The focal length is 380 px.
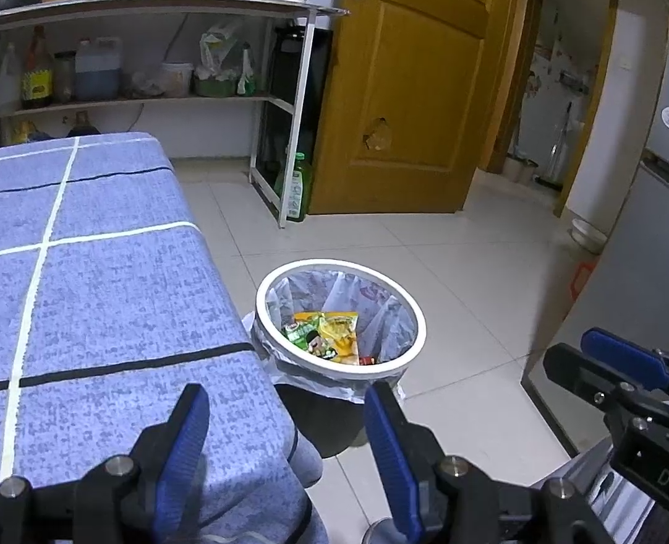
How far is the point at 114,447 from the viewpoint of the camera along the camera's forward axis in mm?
143

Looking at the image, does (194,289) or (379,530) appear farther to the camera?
(379,530)

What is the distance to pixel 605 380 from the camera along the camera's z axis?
12.6cm

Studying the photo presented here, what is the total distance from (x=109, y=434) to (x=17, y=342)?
97mm

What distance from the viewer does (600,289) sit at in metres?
0.651

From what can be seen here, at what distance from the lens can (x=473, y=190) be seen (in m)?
2.177

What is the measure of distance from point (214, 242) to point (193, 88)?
1.849 ft

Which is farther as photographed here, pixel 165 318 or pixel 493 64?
pixel 493 64

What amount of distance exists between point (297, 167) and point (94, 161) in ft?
2.718

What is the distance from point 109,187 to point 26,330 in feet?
0.775

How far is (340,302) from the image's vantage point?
0.634 meters

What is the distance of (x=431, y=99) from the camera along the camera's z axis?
1.323 metres

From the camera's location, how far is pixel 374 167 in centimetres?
138.2

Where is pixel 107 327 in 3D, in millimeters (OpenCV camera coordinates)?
(-140, 33, 205)

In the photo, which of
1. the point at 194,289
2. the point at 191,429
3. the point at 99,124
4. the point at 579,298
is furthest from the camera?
the point at 99,124

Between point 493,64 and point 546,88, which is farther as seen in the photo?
point 546,88

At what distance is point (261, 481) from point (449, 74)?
1.504 metres

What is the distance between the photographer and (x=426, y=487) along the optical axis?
0.070m

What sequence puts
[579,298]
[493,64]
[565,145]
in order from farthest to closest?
1. [565,145]
2. [493,64]
3. [579,298]

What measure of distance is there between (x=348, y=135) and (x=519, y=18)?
2.047 meters

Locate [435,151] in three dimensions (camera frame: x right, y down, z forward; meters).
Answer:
(0.423, -0.490, 1.475)

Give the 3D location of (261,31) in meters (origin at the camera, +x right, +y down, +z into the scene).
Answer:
(-0.239, -0.899, 1.197)

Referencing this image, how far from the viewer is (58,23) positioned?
0.790 metres
